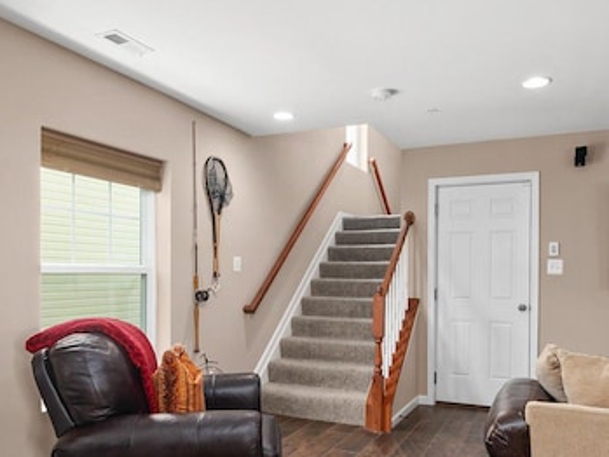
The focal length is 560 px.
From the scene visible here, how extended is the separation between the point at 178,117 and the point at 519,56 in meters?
2.02

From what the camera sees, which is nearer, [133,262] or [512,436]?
[512,436]

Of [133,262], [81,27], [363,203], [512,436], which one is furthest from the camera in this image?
[363,203]

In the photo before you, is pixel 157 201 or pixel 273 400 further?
pixel 273 400

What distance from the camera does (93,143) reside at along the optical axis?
302cm

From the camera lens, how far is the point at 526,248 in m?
4.80

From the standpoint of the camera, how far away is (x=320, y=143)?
19.5 feet

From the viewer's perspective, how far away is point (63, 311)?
2.88 m

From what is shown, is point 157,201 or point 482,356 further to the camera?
point 482,356

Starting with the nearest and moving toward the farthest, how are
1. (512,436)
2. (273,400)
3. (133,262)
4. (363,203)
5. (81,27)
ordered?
(512,436)
(81,27)
(133,262)
(273,400)
(363,203)

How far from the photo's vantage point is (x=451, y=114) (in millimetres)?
4098

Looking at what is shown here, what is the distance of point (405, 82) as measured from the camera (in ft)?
11.2

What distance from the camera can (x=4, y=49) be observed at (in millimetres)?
2542

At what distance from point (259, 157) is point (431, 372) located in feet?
7.92

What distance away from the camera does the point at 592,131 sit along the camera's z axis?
4.64m

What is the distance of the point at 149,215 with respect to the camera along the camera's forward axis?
3550 mm

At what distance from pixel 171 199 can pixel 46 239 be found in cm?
93

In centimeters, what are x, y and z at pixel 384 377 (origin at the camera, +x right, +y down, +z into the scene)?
(60, 112, 418)

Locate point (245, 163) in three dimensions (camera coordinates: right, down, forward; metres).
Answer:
(-0.47, -0.50, 4.47)

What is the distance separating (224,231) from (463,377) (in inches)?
98.3

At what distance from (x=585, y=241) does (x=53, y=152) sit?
3.93 metres

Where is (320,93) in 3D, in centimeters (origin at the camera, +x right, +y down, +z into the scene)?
(9, -81, 352)

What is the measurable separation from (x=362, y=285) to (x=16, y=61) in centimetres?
356
